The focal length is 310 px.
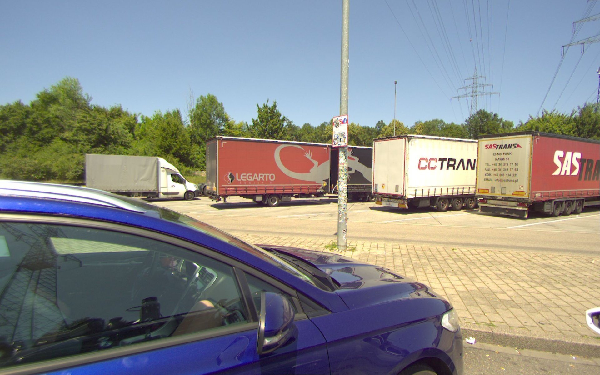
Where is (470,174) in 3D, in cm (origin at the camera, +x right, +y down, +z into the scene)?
(1023, -91, 1872)

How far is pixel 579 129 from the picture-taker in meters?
35.8

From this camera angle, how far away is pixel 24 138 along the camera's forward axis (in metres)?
36.6

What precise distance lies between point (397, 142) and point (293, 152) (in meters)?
6.64

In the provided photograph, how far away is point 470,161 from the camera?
1863cm

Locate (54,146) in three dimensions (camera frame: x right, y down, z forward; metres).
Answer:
(-28.10, -4.72, 34.83)

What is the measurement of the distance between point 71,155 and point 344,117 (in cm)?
3941

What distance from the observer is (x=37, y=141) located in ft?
126

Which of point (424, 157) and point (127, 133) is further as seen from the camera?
point (127, 133)

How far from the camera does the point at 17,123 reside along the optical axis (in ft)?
123

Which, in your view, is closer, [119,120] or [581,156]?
[581,156]

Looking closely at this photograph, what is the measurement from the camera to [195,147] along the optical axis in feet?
134

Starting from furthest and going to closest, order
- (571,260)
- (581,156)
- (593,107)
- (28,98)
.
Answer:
(28,98), (593,107), (581,156), (571,260)

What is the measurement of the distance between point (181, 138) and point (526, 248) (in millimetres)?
36871

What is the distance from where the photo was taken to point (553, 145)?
15.4 meters

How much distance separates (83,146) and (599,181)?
46563 mm

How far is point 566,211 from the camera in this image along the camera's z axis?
17.1 m

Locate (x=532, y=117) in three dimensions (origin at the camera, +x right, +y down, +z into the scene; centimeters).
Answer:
(2937, -889, 3931)

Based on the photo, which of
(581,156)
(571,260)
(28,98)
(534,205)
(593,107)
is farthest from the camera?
(28,98)

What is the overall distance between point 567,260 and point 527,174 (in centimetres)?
1004

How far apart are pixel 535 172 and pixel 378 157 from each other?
7.38 metres

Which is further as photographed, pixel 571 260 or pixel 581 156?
pixel 581 156

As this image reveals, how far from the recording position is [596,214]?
16.0m
